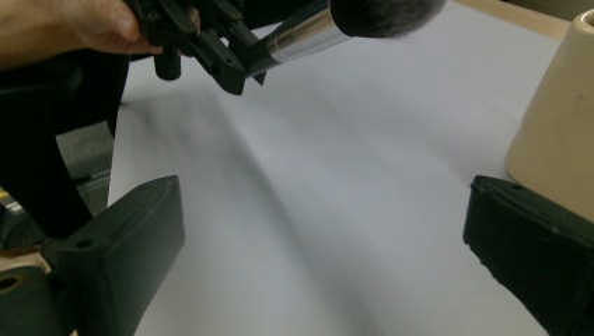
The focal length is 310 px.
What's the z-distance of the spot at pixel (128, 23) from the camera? roughly 20.5 centimeters
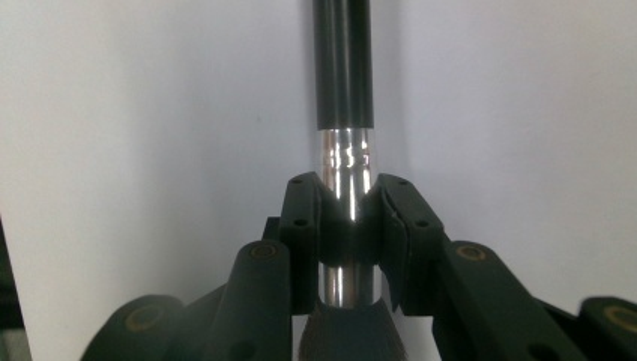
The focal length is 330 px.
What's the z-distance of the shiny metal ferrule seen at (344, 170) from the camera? roughly 8.3 centimeters
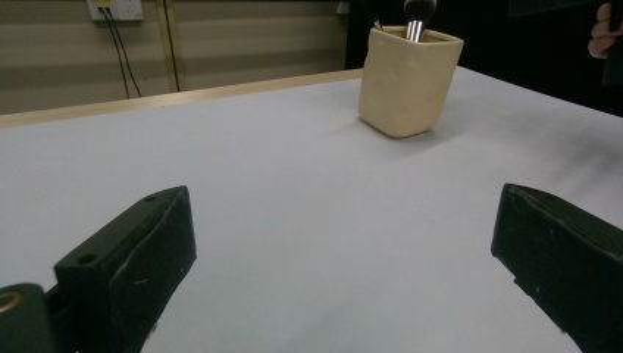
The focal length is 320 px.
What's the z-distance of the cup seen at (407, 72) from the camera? roughly 32.7 centimeters
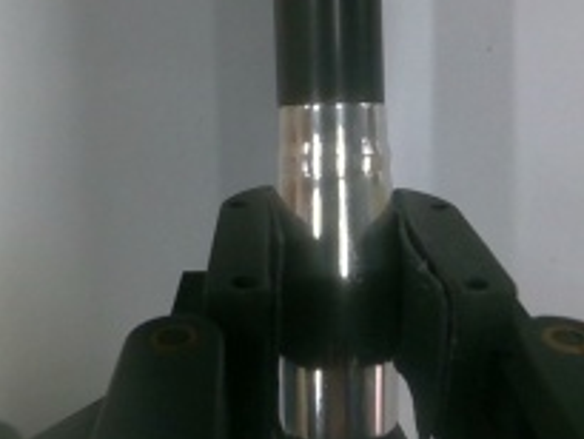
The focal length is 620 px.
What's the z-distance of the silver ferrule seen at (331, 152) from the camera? roughly 8.6 centimeters
